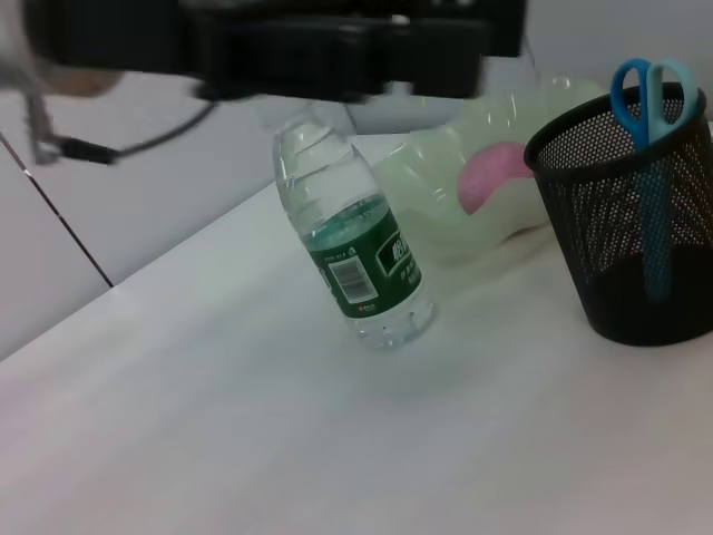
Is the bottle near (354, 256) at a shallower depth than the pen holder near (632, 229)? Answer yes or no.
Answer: no
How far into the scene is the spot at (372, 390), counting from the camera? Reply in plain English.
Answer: Looking through the camera, the spot at (372, 390) is about 16.1 in away.
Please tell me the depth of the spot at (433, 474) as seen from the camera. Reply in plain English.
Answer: From the viewpoint of this photo, the spot at (433, 474) is 12.9 in away.
